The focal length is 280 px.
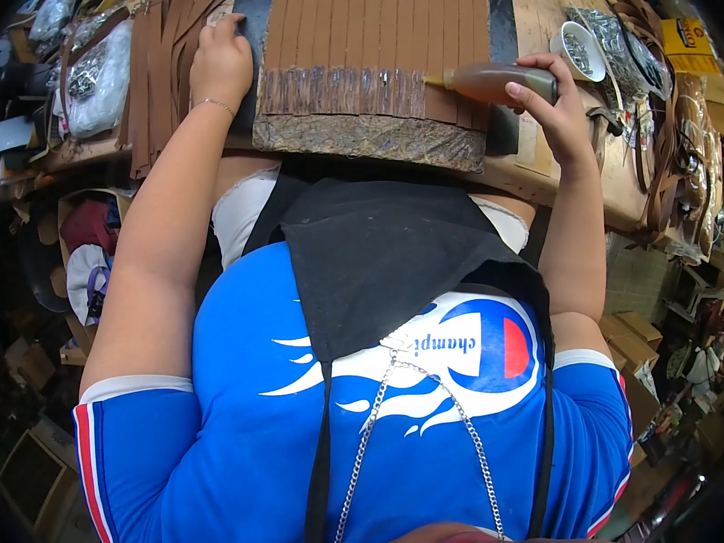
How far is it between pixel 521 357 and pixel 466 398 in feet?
0.172

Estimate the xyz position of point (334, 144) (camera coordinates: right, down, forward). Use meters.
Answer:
(-0.031, -0.148, 0.302)

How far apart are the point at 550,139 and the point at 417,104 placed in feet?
0.519

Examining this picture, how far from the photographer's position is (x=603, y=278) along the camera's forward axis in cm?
24.4

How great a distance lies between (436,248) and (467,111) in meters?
0.214

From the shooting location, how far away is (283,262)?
18.0 cm

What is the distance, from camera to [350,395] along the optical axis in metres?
0.143

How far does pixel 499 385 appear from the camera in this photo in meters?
0.153

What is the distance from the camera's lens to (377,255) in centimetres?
18.3

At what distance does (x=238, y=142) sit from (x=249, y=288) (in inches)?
10.79

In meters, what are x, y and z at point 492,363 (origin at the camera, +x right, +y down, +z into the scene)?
(0.085, 0.060, 0.160)

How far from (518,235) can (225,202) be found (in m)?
0.470

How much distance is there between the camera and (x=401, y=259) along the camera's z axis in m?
0.183

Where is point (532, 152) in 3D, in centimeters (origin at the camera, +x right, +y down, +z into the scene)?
(25.1, -17.4, 32.6)

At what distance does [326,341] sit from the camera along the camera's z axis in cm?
14.8

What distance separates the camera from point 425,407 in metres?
0.147

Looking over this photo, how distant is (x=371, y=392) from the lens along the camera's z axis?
0.474 feet
